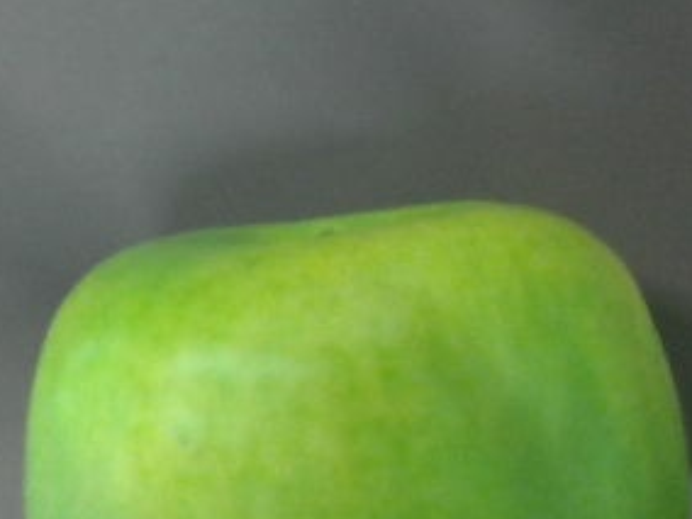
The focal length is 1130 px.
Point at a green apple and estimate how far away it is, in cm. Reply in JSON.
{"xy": [352, 451], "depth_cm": 12.3}
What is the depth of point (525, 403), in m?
0.128
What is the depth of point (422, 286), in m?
0.133
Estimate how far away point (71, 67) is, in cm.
19.5
